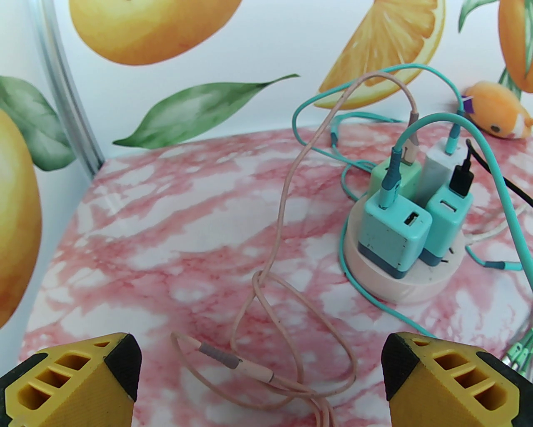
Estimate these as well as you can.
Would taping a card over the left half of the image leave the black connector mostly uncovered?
Yes

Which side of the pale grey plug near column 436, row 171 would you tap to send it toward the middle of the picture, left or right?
Right

